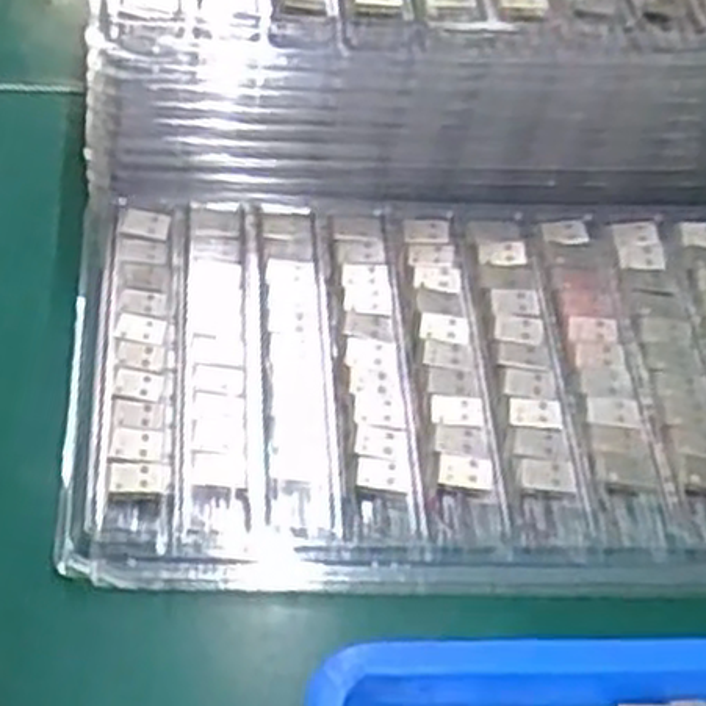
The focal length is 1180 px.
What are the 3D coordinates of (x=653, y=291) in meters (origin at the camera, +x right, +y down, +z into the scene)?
(0.115, -0.024, 0.468)

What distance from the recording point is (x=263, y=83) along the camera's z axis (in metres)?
0.437

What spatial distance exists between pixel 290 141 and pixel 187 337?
0.094 m

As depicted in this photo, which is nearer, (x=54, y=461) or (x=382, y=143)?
(x=54, y=461)

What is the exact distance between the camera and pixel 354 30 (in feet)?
1.426

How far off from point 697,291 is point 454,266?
0.094 m

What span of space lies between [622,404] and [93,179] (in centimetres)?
22.0

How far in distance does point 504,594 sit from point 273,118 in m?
0.197

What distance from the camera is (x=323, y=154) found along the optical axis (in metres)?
0.475

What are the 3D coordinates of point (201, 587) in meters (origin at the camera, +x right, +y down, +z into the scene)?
(-0.050, 0.078, 0.388)

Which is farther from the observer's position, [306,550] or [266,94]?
[266,94]

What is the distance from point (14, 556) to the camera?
1.272 ft

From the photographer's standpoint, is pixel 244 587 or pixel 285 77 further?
pixel 285 77

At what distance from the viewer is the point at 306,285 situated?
0.454 metres

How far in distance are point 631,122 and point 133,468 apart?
238 mm

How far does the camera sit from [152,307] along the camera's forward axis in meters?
0.434

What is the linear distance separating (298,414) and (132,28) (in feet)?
0.499

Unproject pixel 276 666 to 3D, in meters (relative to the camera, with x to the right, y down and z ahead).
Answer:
(-0.026, 0.105, 0.397)

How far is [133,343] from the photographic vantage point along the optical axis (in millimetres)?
423

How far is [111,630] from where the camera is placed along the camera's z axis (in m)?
0.392

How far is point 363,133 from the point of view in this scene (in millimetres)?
468
